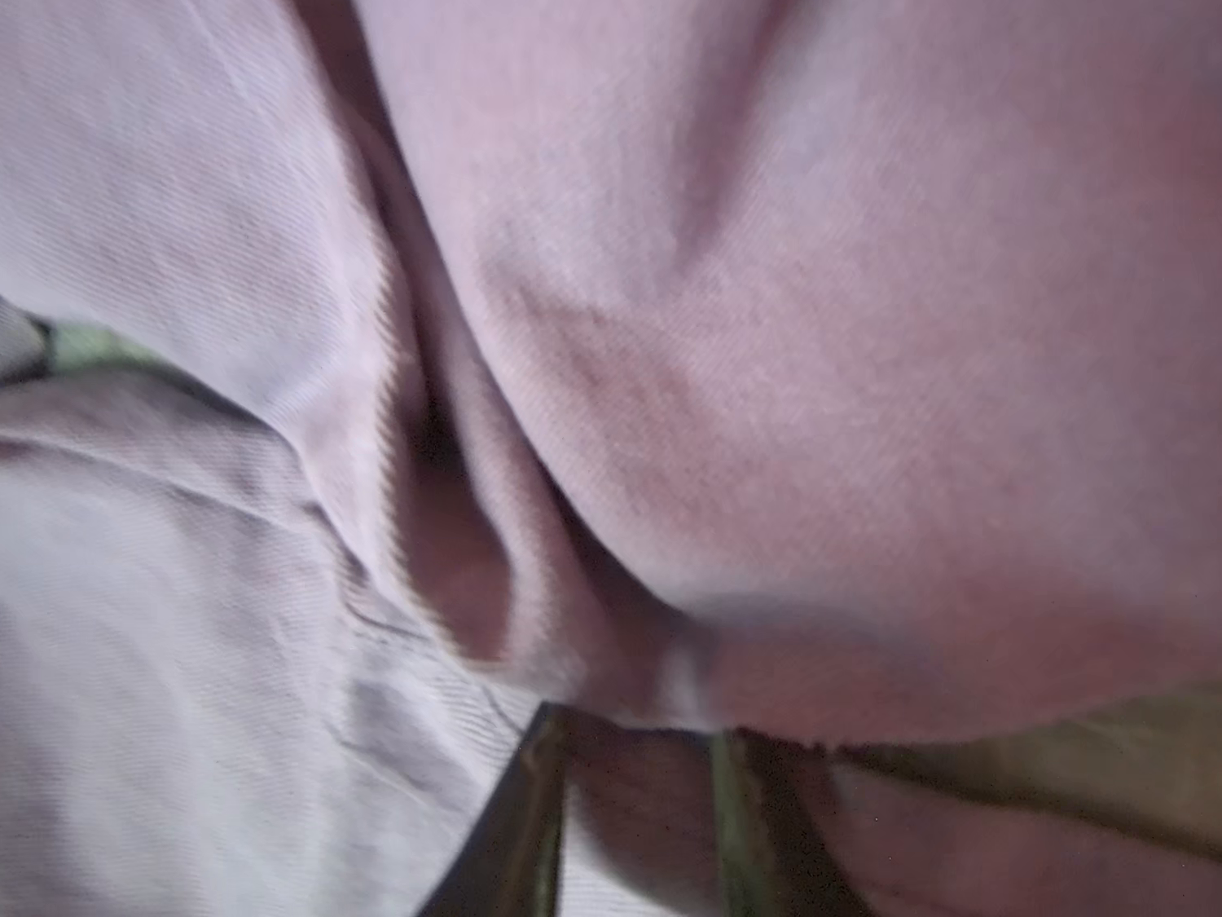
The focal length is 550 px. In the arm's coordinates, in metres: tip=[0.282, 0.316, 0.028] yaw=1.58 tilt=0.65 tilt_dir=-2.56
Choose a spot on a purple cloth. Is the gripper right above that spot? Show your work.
Purple cloth: at (819, 364)
Spot straight below the gripper: (634, 721)
Offset right in the picture ≈ 0.034 m
Offset up in the picture ≈ 0.057 m
Picture right, in the arm's axes = (cos(yaw), sin(yaw)) = (cos(1.58), sin(1.58)) = (-0.009, 1.000)
Picture up, in the arm's axes = (-sin(yaw), cos(yaw)) = (-1.000, -0.009)
Move = offset right × picture right + offset up × picture up = 0.034 × (-0.009, 1.000) + 0.057 × (-1.000, -0.009) = (-0.057, 0.033) m
New position = tip + move = (0.282, 0.316) + (-0.057, 0.033) = (0.225, 0.349) m
Length of the move = √((-0.057)² + 0.033²) = 0.066 m
Lined up (within 0.02 m)? 0.066 ≥ 0.02, so no
